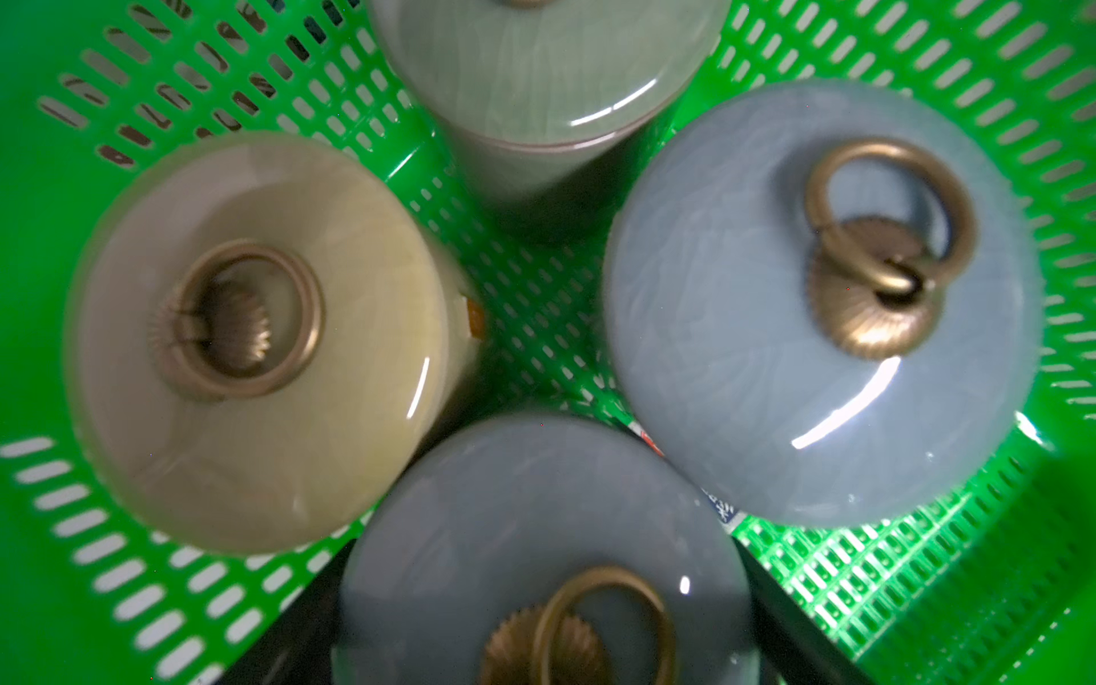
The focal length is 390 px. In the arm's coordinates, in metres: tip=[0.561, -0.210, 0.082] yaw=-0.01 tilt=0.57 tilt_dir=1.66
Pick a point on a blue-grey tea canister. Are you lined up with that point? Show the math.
Blue-grey tea canister: at (534, 515)
Spot straight below the gripper: (541, 552)
Offset right in the picture ≈ 0.001 m
Offset up in the picture ≈ 0.019 m
Picture right, in the arm's axes = (cos(yaw), sin(yaw)) = (cos(-0.01), sin(-0.01)) = (1.000, -0.010)
Picture up, in the arm's axes = (-sin(yaw), cos(yaw)) = (0.010, 1.000)
Move = offset right × picture right + offset up × picture up = 0.001 × (1.000, -0.010) + 0.019 × (0.010, 1.000) = (0.001, 0.019) m
Target = tip + move = (0.561, -0.210) + (0.001, 0.019) = (0.562, -0.191) m
Length of the move = √(0.001² + 0.019²) = 0.019 m
Lined up (within 0.02 m)? 0.019 < 0.02, so yes
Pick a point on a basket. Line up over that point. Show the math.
Basket: at (890, 593)
Spot straight below the gripper: (541, 552)
Offset right in the picture ≈ 0.130 m
Offset up in the picture ≈ -0.038 m
Picture right, in the arm's axes = (cos(yaw), sin(yaw)) = (cos(-0.01), sin(-0.01)) = (1.000, -0.010)
Picture up, in the arm's axes = (-sin(yaw), cos(yaw)) = (0.010, 1.000)
Move = offset right × picture right + offset up × picture up = 0.130 × (1.000, -0.010) + (-0.038) × (0.010, 1.000) = (0.130, -0.039) m
Target = tip + move = (0.561, -0.210) + (0.130, -0.039) = (0.691, -0.249) m
Length of the move = √(0.130² + (-0.039)²) = 0.136 m
Lined up before moving (within 0.02 m)? 0.136 ≥ 0.02, so no
